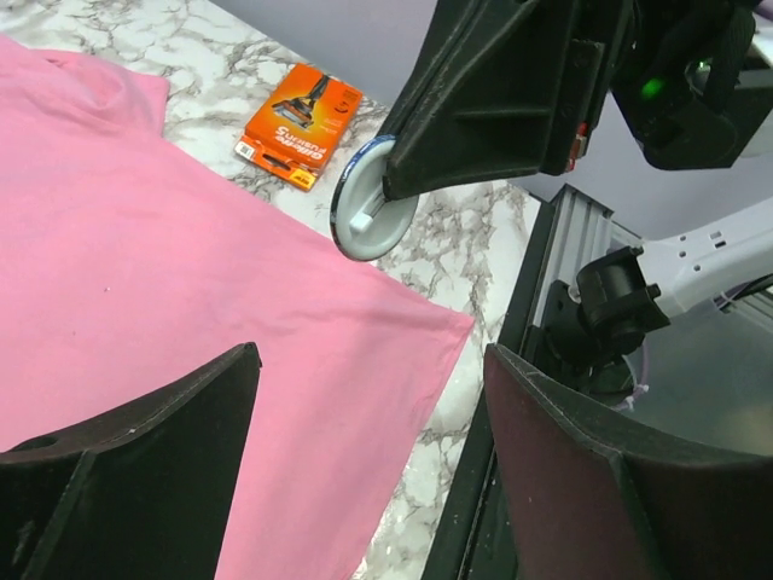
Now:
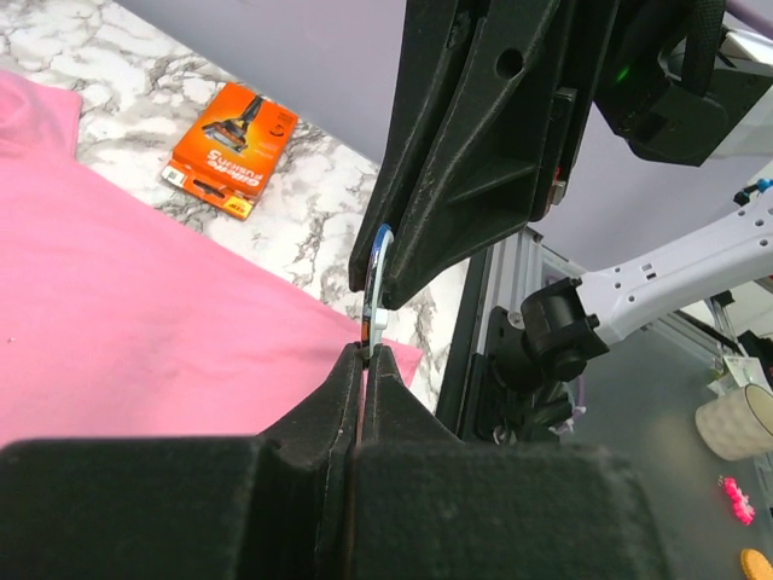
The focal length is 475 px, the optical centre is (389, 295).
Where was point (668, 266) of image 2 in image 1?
[739, 234]
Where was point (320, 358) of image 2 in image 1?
[375, 320]
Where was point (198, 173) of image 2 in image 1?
[267, 147]
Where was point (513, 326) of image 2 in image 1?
[574, 301]
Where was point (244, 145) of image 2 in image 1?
[310, 121]
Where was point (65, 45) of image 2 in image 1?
[157, 36]
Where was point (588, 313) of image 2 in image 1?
[649, 283]
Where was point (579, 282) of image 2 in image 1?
[640, 251]
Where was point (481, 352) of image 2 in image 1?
[537, 324]
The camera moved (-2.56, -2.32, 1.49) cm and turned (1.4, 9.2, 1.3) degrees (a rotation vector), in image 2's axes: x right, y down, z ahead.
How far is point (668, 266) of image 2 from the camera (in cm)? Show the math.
In image 1: (739, 234)
Lens distortion: small
Without the rotation = (739, 234) rotated by (-1.4, -9.2, -1.3) degrees = (631, 245)
Disparity in x = 631 - 668 = -37 px
Pixels from centre = 631 - 389 = 242 px
Depth = (focal length * move right - pixels from centre * move ahead) / disparity = (475 * (-2.56) - 242 * 1.49) / (-37) = (-1216 - 360.58) / (-37) = -1576.58 / (-37) = 42.6 cm
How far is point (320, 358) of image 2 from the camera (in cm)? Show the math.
In image 1: (375, 320)
Lens distortion: small
Without the rotation = (375, 320) rotated by (-1.4, -9.2, -1.3) degrees = (298, 333)
Disparity in y = 333 - 358 = -25 px
Pixels from centre = 333 - 295 = 38 px
Depth = (focal length * move down - pixels from centre * move ahead) / disparity = (475 * (-2.32) - 38 * 1.49) / (-25) = (-1102 - 56.62) / (-25) = -1158.62 / (-25) = 46.3 cm
